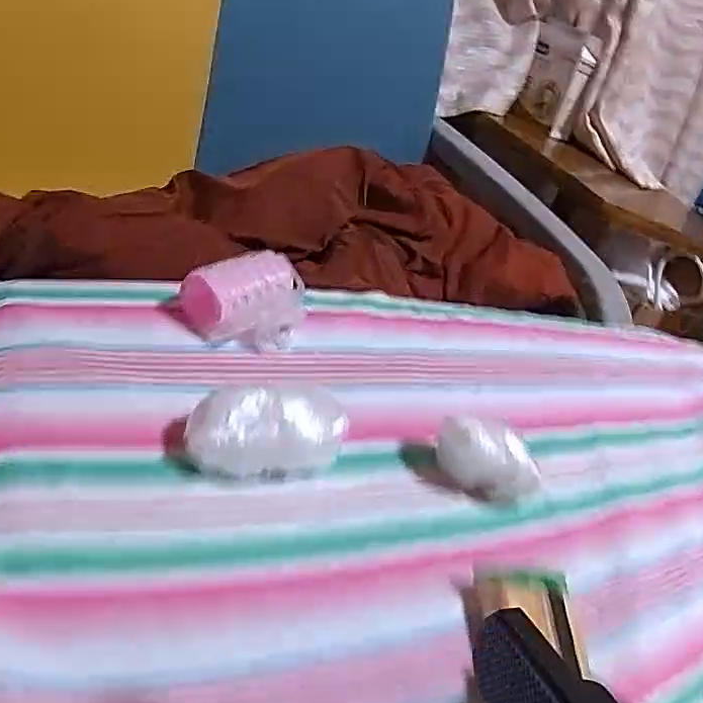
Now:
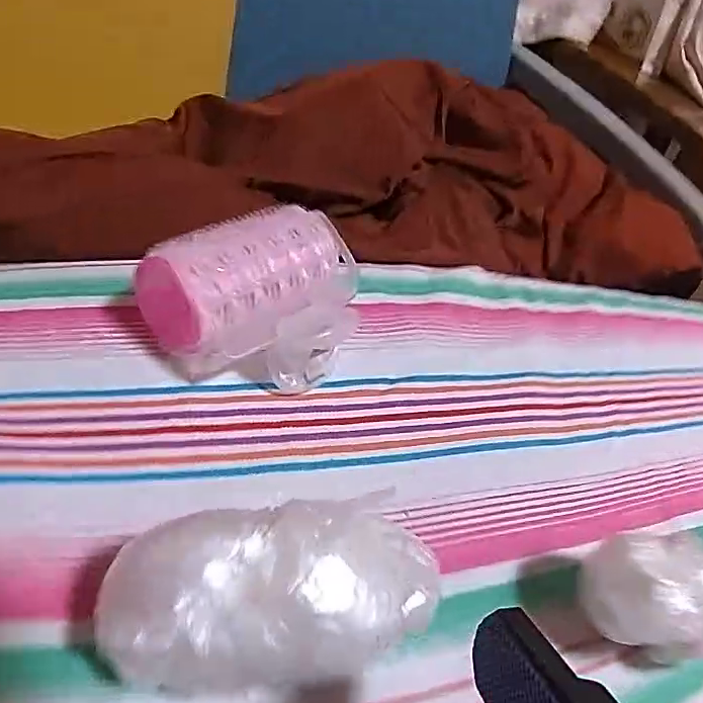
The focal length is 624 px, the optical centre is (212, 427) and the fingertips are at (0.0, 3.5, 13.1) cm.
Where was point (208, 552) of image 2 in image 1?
[243, 397]
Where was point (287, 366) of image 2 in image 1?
[266, 338]
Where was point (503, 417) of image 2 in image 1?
[393, 372]
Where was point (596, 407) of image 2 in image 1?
[457, 369]
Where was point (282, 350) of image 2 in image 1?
[263, 329]
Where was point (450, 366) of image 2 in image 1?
[360, 345]
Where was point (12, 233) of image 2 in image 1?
[98, 261]
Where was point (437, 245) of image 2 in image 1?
[356, 279]
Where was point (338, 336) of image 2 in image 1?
[293, 325]
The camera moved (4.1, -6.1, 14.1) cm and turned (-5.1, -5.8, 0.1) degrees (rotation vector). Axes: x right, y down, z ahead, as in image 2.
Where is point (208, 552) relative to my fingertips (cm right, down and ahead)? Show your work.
In image 1: (243, 397)
Lens distortion: small
Without the rotation = (243, 397) rotated by (5.1, 5.8, -0.1) degrees = (307, 340)
Parallax in y = 340 - 552 = -212 px
Pixels from centre = 340 - 427 = -87 px
Depth = (focal length * move down - pixels from centre * move ahead) / parallax = (624 * (-6.1) - (-87) * 14.1) / (-212) = (-3806.4 - (-1226.7)) / (-212) = -2579.7 / (-212) = 12.2 cm
Right of the camera = (x - centre x) * depth / focal length = (208 - 212) * 12.2 / 624 = -0.1 cm
Down from the camera = (y - centre y) * depth / focal length = (552 - 427) * 12.2 / 624 = 2.4 cm
Offset = (right, down, depth) - fingertips = (-0.1, 2.4, 12.2) - (0.0, 3.5, 13.1) = (-0.1, -1.1, -0.9) cm
Between the fingers? maybe
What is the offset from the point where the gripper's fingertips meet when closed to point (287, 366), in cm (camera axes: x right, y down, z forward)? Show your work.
In image 1: (266, 338)
Lens distortion: small
Without the rotation = (266, 338) rotated by (5.1, 5.8, -0.1) degrees = (332, 279)
Parallax in y = 279 - 366 = -87 px
Pixels from centre = 279 - 427 = -148 px
Depth = (focal length * move down - pixels from centre * move ahead) / parallax = (624 * (-6.1) - (-148) * 14.1) / (-87) = (-3806.4 - (-2086.8)) / (-87) = -1719.6 / (-87) = 19.8 cm
Right of the camera = (x - centre x) * depth / focal length = (287 - 212) * 19.8 / 624 = 2.4 cm
Down from the camera = (y - centre y) * depth / focal length = (366 - 427) * 19.8 / 624 = -1.9 cm
Offset = (right, down, depth) - fingertips = (2.4, -1.9, 19.8) - (0.0, 3.5, 13.1) = (2.4, -5.4, 6.7) cm
Between the fingers? no
